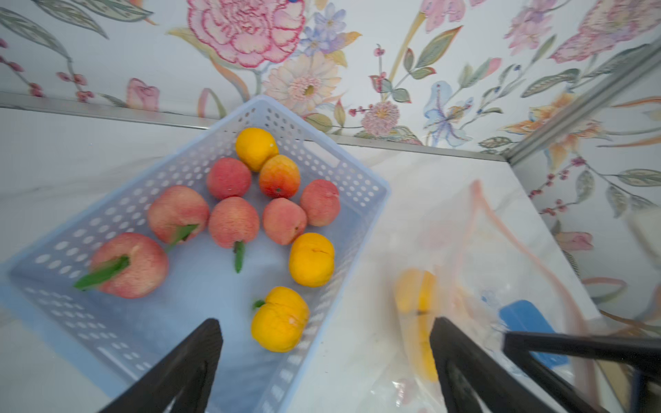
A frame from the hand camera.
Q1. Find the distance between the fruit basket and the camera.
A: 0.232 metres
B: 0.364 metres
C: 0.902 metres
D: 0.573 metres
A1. A

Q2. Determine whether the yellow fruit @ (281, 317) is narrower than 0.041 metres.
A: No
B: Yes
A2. A

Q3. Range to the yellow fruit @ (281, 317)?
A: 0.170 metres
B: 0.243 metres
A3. B

